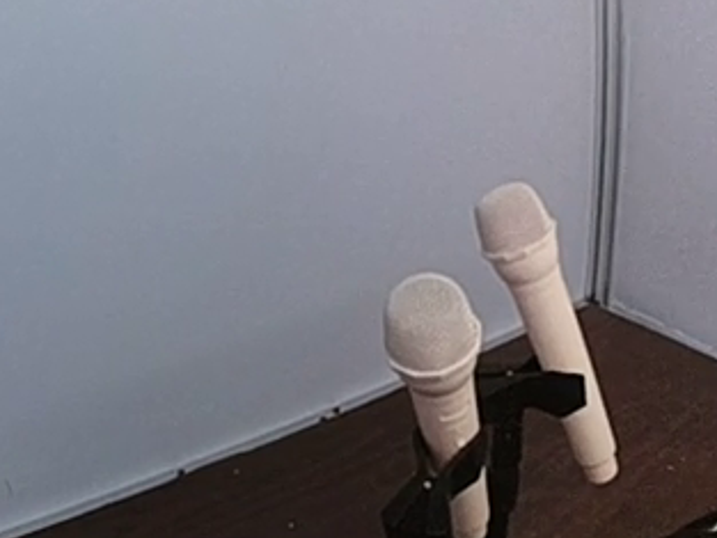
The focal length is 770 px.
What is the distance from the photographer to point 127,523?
71.0 cm

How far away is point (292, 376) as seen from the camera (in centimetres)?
87.2

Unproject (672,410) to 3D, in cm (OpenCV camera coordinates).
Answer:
(37.3, 16.2, 85.4)

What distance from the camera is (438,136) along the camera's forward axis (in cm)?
90.7

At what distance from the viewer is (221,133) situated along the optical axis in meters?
0.74

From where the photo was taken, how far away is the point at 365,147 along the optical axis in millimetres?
846

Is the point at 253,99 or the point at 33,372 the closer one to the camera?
the point at 33,372

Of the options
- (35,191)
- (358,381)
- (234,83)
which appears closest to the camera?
(35,191)

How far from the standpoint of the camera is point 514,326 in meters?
1.08

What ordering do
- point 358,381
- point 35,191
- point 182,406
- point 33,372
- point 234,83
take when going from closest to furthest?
point 35,191, point 33,372, point 234,83, point 182,406, point 358,381

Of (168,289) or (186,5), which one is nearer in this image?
(186,5)

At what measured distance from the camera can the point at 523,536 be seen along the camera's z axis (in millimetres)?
681

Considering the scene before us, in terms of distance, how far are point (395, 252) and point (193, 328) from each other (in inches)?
10.41

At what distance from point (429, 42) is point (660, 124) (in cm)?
38.6

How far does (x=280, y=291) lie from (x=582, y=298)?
0.56m

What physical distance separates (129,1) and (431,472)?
489mm

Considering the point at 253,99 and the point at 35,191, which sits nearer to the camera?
the point at 35,191

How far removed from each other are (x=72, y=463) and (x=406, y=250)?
17.93 inches

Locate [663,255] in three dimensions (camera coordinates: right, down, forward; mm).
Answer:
(450, -23, 1083)

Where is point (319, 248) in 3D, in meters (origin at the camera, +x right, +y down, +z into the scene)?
(-0.043, -0.023, 0.848)

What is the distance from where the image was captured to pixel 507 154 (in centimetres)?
98.6

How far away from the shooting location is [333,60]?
2.601ft

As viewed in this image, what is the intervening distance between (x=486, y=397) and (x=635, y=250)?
0.71m
